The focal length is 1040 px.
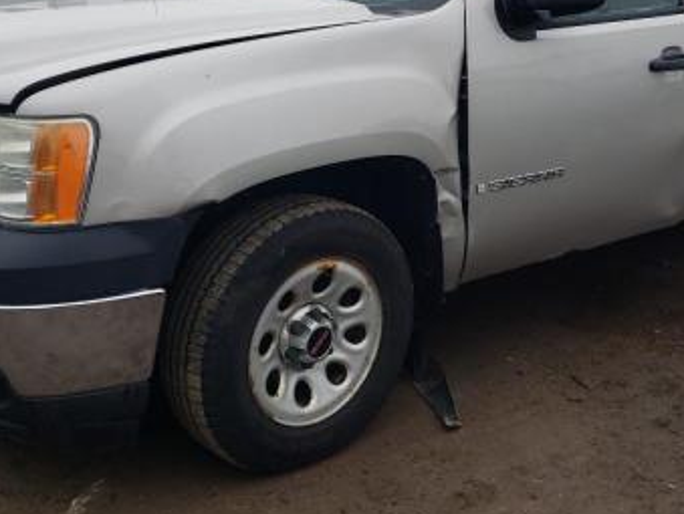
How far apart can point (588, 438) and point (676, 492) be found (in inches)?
14.6

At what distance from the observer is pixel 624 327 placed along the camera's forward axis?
4.27m

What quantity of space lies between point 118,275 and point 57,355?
0.82 ft

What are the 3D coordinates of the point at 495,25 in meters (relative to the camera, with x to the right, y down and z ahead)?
(0.49, -0.74, 3.23)

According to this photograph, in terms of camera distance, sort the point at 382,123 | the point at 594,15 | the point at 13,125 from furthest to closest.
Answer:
1. the point at 594,15
2. the point at 382,123
3. the point at 13,125

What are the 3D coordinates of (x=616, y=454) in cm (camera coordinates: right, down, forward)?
(87, 63, 331)

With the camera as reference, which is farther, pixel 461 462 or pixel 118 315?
pixel 461 462

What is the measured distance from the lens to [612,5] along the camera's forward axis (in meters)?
3.65

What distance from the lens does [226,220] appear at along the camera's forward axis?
2882 millimetres

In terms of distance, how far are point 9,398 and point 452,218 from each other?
1.40 metres

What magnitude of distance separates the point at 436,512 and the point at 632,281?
7.11ft

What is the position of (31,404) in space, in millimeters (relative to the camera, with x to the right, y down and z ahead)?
(-766, 361, 2674)

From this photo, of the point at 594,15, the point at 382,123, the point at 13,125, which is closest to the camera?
the point at 13,125

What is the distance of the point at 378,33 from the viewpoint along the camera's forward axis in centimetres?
299

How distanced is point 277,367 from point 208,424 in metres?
0.27

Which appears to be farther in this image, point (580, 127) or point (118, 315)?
point (580, 127)

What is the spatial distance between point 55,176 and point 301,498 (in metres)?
1.19

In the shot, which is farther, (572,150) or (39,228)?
(572,150)

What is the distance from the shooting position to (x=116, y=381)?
271 centimetres

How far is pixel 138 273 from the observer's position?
2.61 m

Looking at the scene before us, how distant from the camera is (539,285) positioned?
4.71 meters

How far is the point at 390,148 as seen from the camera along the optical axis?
3.02m

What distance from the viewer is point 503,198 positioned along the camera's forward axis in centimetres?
338
